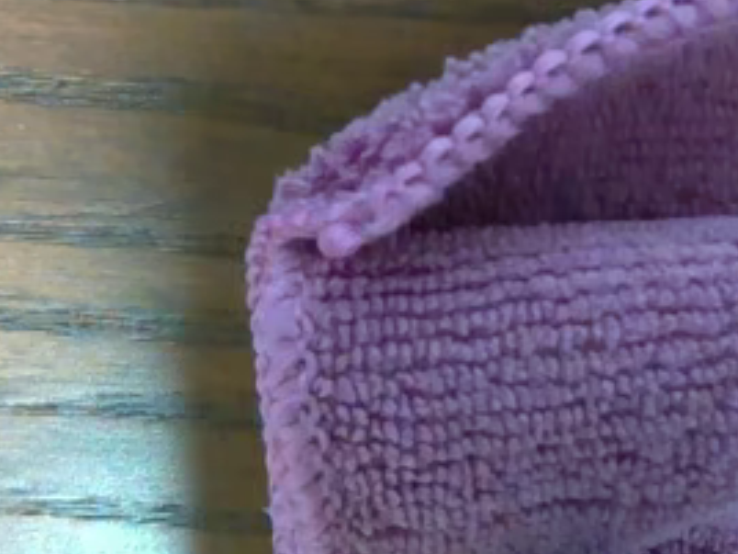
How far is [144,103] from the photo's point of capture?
91mm

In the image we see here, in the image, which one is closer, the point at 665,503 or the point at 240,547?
the point at 665,503

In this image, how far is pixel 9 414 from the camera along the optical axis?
0.097 metres

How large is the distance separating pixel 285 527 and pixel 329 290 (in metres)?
0.023

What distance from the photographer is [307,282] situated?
8.1 centimetres

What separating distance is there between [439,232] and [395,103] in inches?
0.53

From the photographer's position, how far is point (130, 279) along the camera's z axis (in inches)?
3.69

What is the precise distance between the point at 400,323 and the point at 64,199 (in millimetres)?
36

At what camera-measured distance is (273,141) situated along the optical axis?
0.090 meters

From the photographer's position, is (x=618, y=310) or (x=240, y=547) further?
(x=240, y=547)

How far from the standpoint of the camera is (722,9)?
0.077 metres

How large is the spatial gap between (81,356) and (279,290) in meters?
0.025

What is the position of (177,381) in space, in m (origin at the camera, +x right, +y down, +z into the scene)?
(-0.019, 0.011, 0.095)

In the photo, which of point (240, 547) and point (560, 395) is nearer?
point (560, 395)

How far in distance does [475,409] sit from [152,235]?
0.120ft

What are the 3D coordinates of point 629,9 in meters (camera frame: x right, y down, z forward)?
(0.023, -0.024, 0.079)

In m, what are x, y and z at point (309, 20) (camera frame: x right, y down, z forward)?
(-0.005, -0.024, 0.088)

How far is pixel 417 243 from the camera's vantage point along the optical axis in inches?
3.18

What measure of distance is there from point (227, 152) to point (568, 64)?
3.4 cm

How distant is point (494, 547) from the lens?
0.080m

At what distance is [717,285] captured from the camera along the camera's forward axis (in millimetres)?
76
